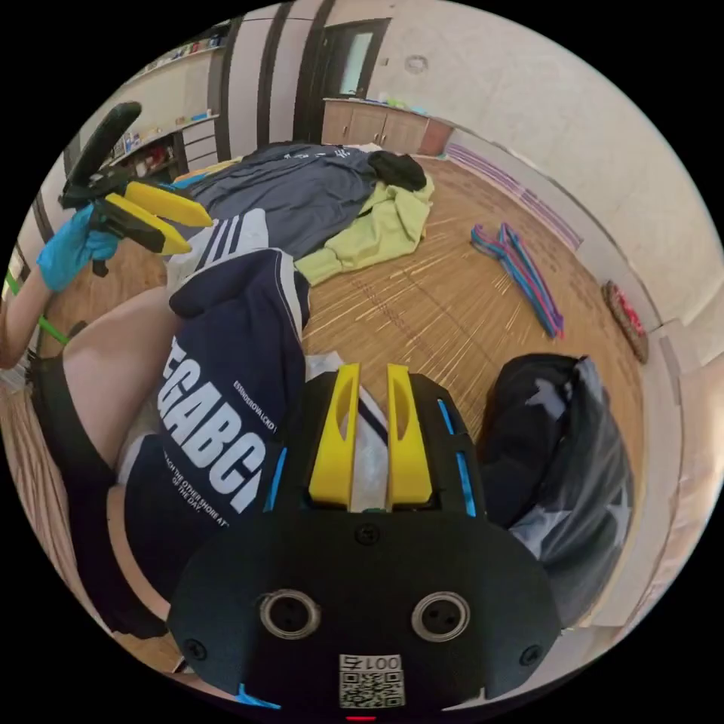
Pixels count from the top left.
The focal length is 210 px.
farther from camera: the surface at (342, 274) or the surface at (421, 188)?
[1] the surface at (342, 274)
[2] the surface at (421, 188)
2
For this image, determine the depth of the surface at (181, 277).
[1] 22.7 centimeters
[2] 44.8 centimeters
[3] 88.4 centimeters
1
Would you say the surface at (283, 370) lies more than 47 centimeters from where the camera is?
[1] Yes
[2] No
2
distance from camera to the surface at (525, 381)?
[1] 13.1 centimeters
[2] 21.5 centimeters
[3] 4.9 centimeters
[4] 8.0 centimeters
2
